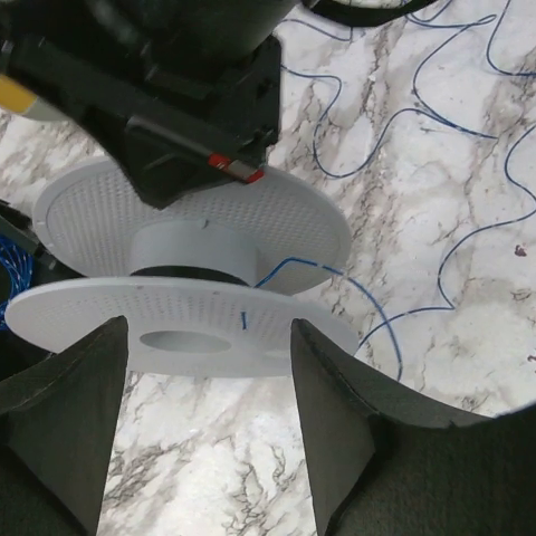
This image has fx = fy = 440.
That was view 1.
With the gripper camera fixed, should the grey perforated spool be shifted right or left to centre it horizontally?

Right.

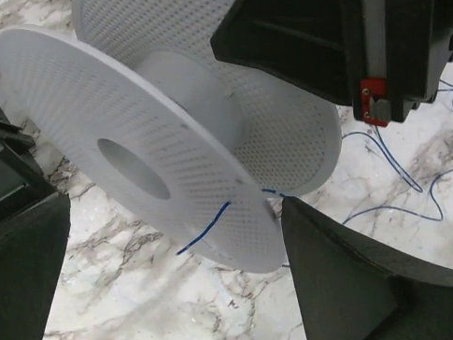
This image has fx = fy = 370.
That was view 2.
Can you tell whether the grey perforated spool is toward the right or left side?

Left.

